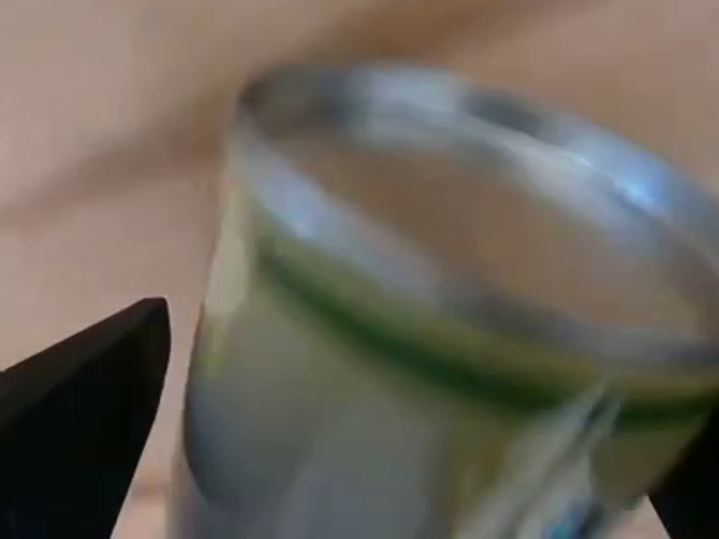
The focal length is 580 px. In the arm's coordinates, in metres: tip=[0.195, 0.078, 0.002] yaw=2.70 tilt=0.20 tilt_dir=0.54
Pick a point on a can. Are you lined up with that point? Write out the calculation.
Can: pixel (489, 421)
Where the gripper would land: (385, 290)
Offset right in the picture: about 0.015 m
Offset up in the picture: about 0.006 m, ignoring height (the point only appears below the landing spot because of the viewpoint)
Picture right, in the arm's axes = (cos(yaw), sin(yaw)) = (cos(2.70), sin(2.70)) = (-0.904, 0.427)
Picture up, in the arm's axes = (-sin(yaw), cos(yaw)) = (-0.427, -0.904)
Move = offset right * picture right + offset up * picture up = 0.015 * (-0.904, 0.427) + 0.006 * (-0.427, -0.904) = (-0.016, 0.001) m
Target = tip + move = (0.195, 0.078) + (-0.016, 0.001) = (0.179, 0.079) m
Distance to move = sqrt((-0.016)^2 + 0.001^2) = 0.016 m
Lined up (within 0.02 m)? 0.016 < 0.02, so yes
